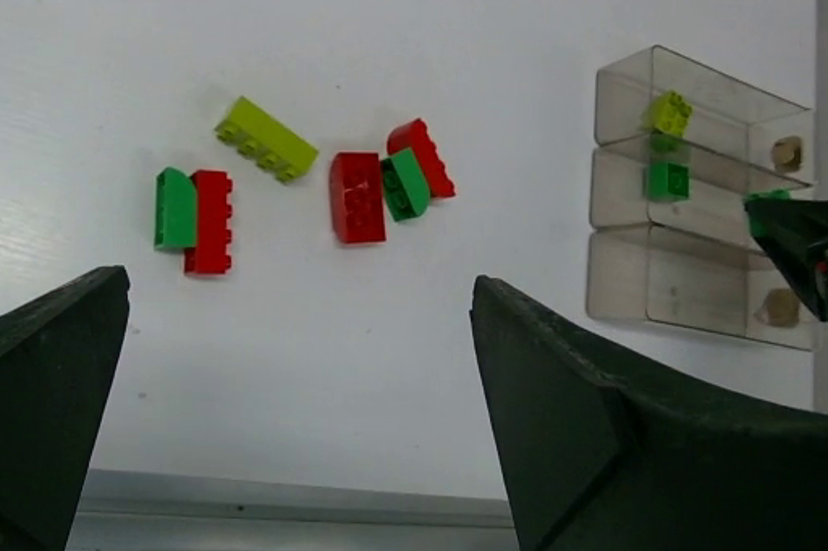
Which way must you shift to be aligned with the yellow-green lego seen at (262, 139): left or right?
left
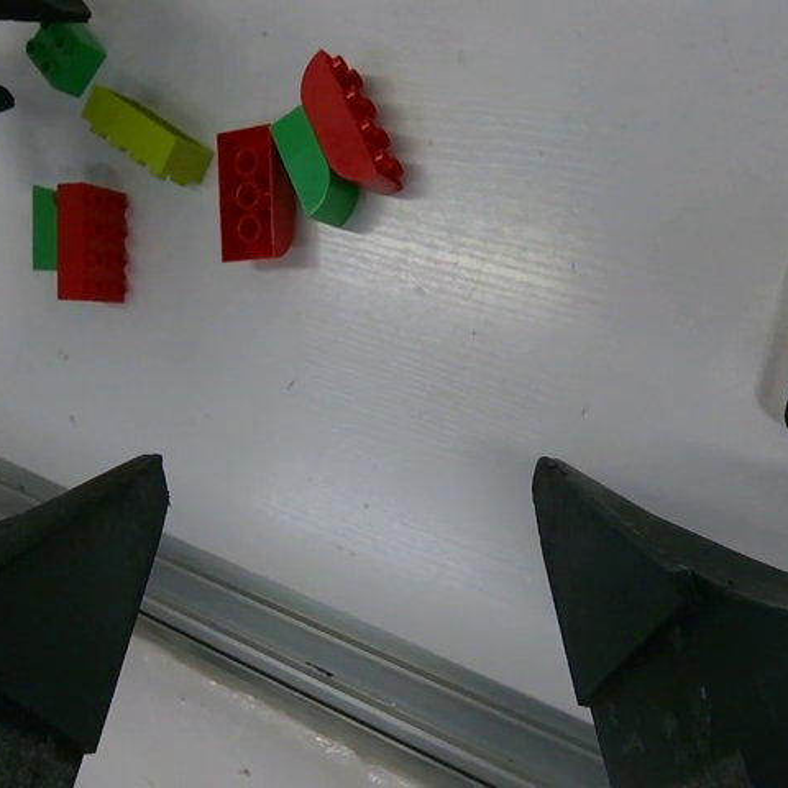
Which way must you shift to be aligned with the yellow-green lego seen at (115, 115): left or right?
left
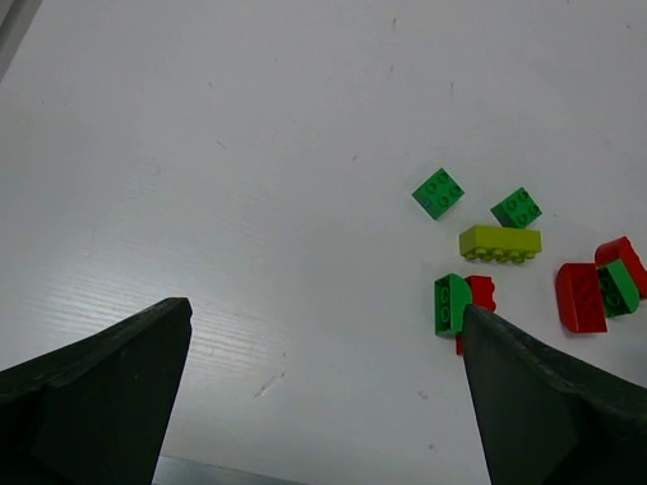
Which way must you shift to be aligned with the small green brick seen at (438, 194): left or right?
right
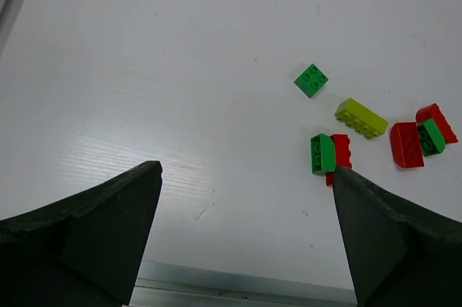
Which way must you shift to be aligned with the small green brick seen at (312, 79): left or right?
right
